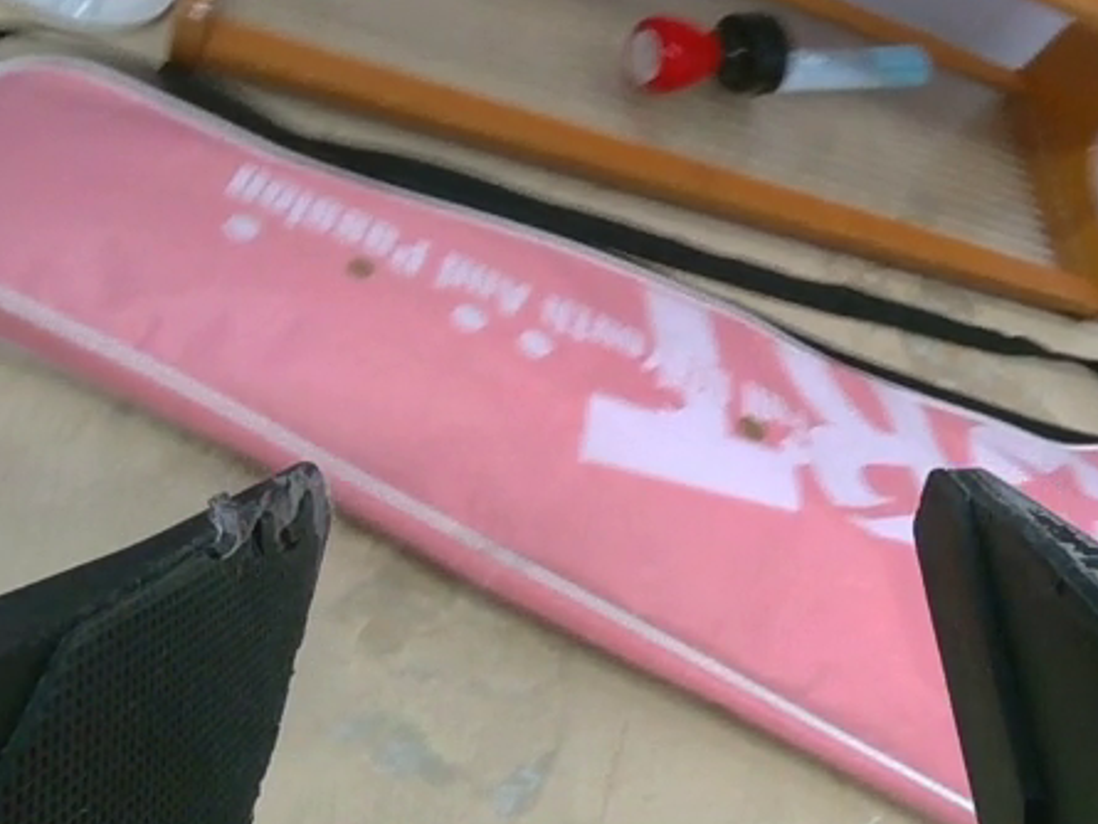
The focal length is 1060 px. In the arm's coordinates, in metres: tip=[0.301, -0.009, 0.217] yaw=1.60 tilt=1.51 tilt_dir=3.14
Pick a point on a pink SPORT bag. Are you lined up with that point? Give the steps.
Pink SPORT bag: pixel (645, 462)
Where the gripper would land, going straight down: (320, 817)
Error right in the image ≈ 0.075 m
Error up in the image ≈ 0.112 m
Image right, in the arm's axes = (cos(yaw), sin(yaw)) = (cos(1.60), sin(1.60)) = (-0.029, 1.000)
Image up, in the arm's axes = (-sin(yaw), cos(yaw)) = (-1.000, -0.029)
Move = error right × image right + error up × image up = 0.075 × (-0.029, 1.000) + 0.112 × (-1.000, -0.029) = (-0.114, 0.072) m
Target = tip + move = (0.301, -0.009) + (-0.114, 0.072) = (0.187, 0.063) m
Distance to move = √((-0.114)² + 0.072²) = 0.135 m
Lined up (within 0.02 m)? 0.135 ≥ 0.02, so no
